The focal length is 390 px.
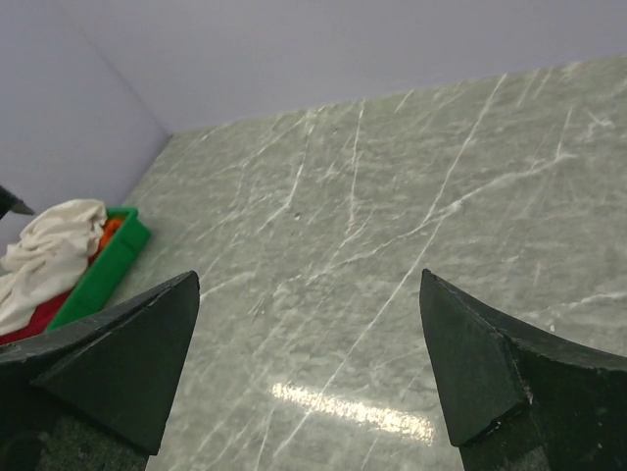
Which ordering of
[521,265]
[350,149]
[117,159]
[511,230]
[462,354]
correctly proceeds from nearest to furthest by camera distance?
[462,354] → [521,265] → [511,230] → [350,149] → [117,159]

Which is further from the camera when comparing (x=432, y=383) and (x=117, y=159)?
(x=117, y=159)

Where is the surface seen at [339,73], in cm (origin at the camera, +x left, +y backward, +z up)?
(-3.3, -70.4, 29.4)

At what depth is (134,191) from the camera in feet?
2.903

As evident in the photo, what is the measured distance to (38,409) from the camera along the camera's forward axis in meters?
0.066

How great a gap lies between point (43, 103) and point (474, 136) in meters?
0.833

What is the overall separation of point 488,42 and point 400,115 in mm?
165

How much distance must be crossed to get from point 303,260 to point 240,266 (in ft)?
0.351

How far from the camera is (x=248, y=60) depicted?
0.747 meters

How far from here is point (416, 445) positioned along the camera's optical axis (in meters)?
0.341

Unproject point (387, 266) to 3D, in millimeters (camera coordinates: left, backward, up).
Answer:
(-81, -471, -40)

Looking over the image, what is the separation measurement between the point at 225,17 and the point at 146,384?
0.734 meters

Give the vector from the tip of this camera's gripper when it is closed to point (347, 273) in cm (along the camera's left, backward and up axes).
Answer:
(-3.8, -34.0, -3.2)

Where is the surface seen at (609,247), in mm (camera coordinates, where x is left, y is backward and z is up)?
(-285, -376, -14)

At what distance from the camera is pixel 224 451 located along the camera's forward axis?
41.2 centimetres

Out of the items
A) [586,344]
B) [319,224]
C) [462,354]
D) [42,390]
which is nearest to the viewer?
[42,390]

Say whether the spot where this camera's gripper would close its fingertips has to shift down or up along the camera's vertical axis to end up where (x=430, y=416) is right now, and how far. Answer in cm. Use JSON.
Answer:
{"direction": "down", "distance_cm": 14.9}

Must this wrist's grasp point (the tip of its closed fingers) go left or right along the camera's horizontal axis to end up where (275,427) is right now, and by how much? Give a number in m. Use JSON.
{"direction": "left", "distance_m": 0.043}

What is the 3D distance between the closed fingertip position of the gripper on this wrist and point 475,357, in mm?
71

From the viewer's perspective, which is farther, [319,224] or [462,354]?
[319,224]

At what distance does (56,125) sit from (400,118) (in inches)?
27.93

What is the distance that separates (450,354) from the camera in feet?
0.370

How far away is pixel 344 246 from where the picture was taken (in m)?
0.519

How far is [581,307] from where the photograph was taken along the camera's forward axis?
35.4 centimetres

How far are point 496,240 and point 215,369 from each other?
14.66 inches

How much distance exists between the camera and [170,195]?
2.622 feet

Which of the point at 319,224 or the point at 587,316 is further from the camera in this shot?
the point at 319,224
